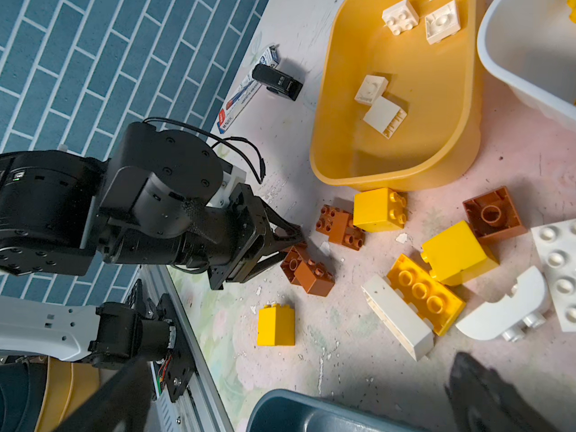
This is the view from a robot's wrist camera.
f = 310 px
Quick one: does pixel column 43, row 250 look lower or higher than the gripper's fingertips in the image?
Higher
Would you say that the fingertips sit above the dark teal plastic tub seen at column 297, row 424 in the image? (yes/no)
Yes
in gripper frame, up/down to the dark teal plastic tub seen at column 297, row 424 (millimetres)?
240 mm down
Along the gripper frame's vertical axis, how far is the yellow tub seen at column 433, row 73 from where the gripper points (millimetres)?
50 mm up
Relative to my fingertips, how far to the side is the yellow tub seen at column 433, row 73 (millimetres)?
154 mm right
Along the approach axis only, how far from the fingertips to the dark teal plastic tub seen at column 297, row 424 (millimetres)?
115 mm
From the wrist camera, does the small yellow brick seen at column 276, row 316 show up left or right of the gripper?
Left
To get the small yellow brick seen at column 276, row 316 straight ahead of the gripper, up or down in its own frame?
Down
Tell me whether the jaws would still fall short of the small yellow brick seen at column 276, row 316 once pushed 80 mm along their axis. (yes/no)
Yes
